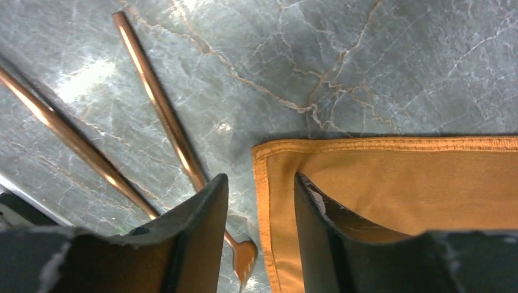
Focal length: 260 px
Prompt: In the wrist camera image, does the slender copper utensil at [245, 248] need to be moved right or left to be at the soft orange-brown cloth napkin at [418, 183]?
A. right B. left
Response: A. right

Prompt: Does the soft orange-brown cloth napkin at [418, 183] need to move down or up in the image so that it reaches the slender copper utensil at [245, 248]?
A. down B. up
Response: A. down

